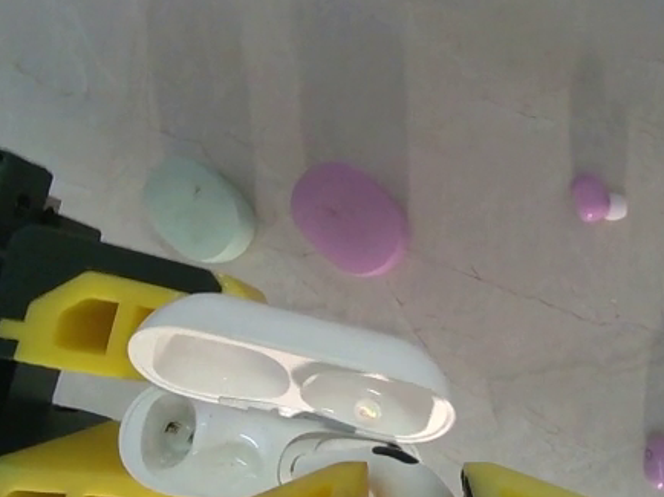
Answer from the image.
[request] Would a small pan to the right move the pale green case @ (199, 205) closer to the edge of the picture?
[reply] Yes
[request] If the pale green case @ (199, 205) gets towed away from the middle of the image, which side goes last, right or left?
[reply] Right
